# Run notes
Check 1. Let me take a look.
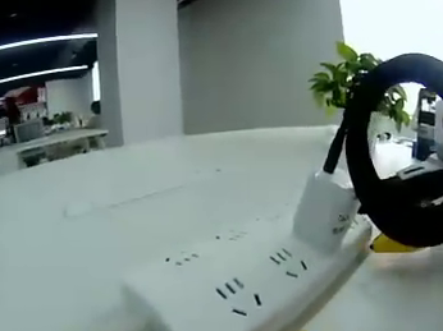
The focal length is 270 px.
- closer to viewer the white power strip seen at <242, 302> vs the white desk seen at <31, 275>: the white power strip
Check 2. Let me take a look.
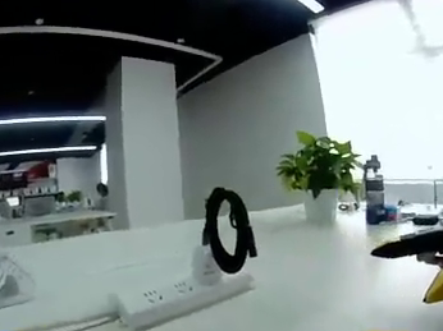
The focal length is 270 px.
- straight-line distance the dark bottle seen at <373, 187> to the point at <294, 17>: 2516 mm
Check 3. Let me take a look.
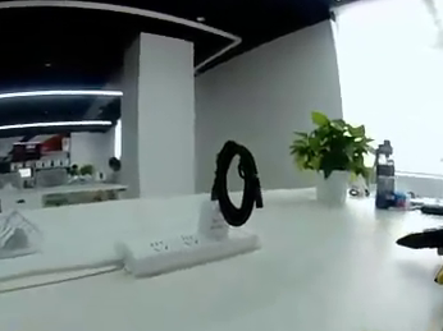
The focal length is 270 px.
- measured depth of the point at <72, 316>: 185 mm
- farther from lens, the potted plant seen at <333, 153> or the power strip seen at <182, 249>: the potted plant
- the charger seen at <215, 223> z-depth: 361 mm
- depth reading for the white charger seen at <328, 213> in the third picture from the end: 165 mm
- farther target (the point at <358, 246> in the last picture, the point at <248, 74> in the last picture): the point at <248, 74> in the last picture
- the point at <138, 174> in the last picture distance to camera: 2838 mm
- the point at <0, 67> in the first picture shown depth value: 3781 mm
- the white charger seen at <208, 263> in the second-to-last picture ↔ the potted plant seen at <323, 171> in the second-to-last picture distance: 776 mm
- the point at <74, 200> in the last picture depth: 3102 mm
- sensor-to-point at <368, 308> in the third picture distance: 203 mm
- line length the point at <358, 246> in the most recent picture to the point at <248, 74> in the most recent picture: 3269 mm
